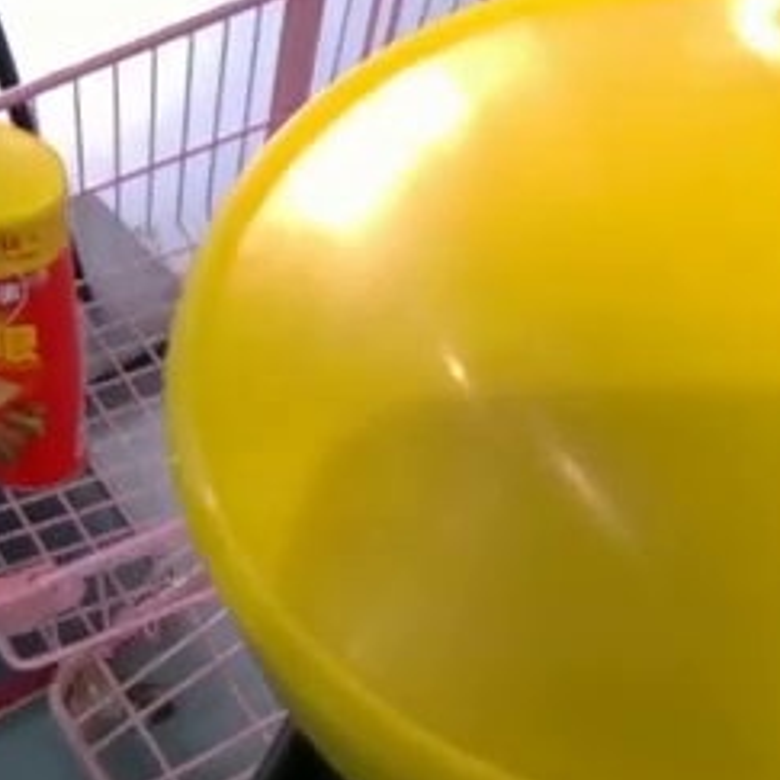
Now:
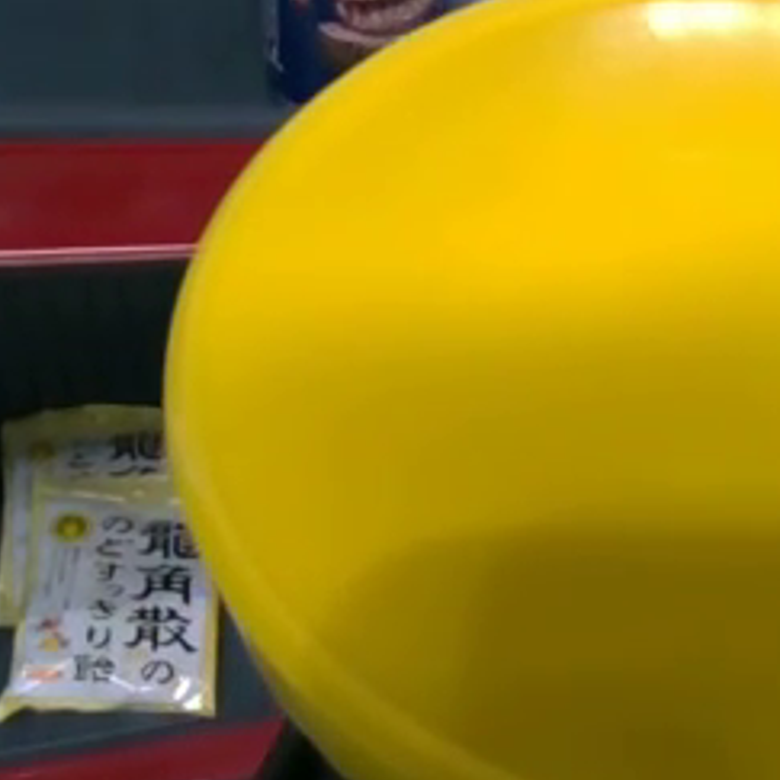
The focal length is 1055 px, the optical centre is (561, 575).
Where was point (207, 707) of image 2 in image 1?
out of view
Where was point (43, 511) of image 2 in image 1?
out of view
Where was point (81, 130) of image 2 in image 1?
out of view
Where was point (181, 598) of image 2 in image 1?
out of view
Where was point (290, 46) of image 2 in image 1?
out of view
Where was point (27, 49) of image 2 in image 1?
out of view
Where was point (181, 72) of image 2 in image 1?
out of view
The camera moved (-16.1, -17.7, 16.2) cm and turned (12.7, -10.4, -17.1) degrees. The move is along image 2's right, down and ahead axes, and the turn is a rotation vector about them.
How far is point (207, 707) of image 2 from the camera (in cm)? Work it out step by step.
Match in image 1: out of view, so can't triangulate
Depth ≈ 67.5 cm
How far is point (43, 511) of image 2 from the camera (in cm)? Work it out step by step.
Match in image 1: out of view, so can't triangulate
Depth ≈ 71.7 cm
